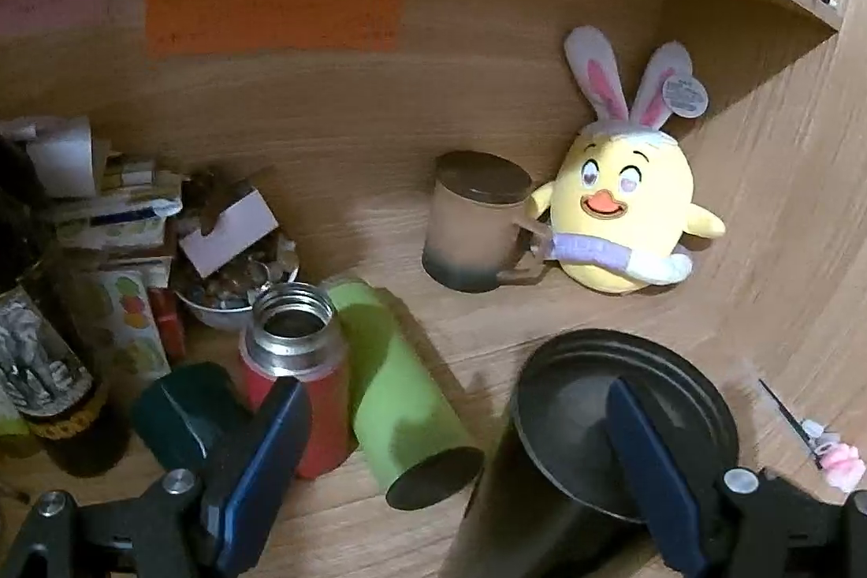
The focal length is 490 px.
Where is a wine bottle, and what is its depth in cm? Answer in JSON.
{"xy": [80, 419], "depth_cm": 20.8}
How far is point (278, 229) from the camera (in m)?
0.39
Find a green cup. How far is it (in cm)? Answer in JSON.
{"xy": [418, 447], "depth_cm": 25.7}
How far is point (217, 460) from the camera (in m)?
0.08
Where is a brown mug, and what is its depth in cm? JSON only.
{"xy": [479, 213], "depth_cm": 42.2}
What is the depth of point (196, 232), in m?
0.31
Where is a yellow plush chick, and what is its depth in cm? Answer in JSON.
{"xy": [619, 199], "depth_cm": 45.2}
